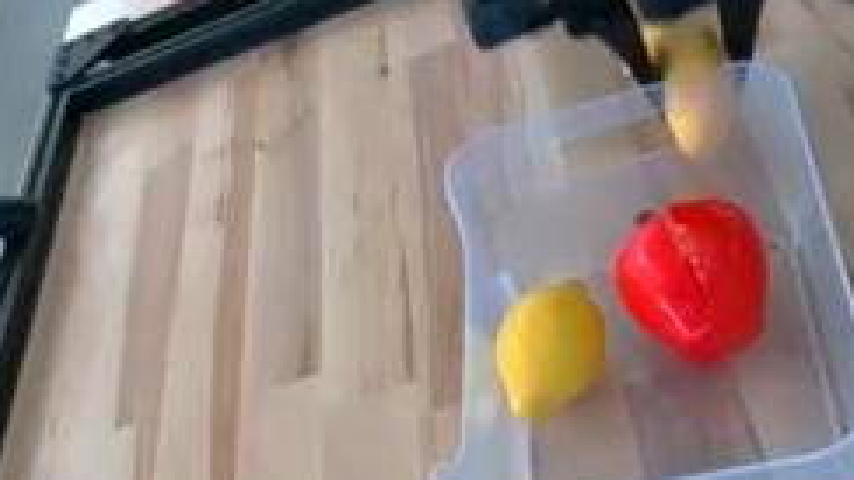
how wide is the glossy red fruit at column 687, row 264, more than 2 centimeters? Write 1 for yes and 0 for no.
1
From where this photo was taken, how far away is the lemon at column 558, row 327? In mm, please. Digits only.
470
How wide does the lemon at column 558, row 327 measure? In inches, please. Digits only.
2
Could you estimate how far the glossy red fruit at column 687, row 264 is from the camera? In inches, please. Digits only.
17
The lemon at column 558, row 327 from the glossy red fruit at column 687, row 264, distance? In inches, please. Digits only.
2
